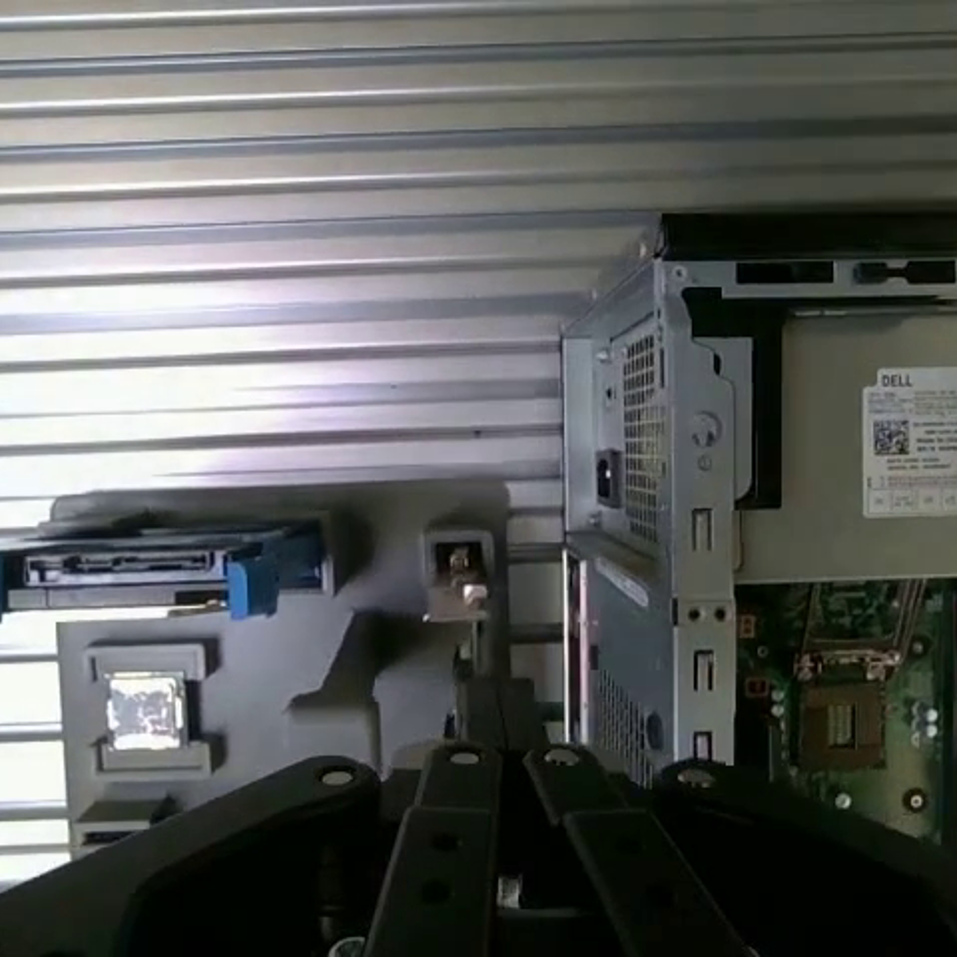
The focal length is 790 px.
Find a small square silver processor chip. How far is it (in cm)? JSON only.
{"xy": [144, 698], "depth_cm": 36.3}
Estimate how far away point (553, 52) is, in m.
0.37
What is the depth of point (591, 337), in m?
0.35
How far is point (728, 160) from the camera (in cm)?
37.1
